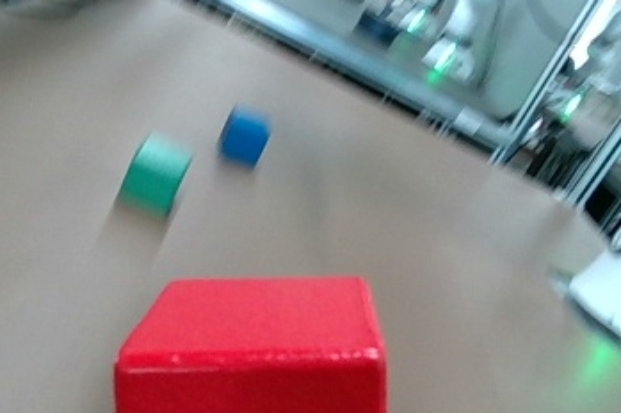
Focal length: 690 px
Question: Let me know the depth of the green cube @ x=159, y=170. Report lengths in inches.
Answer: 26.0 in

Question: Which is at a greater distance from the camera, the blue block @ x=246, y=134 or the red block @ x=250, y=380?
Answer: the blue block

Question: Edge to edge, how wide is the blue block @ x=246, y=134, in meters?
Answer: 0.060 m

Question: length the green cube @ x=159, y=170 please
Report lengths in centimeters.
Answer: 7.5 cm

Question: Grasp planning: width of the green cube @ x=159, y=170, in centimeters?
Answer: 4.9 cm

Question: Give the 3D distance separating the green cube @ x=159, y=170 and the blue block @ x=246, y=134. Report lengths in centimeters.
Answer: 24.1 cm

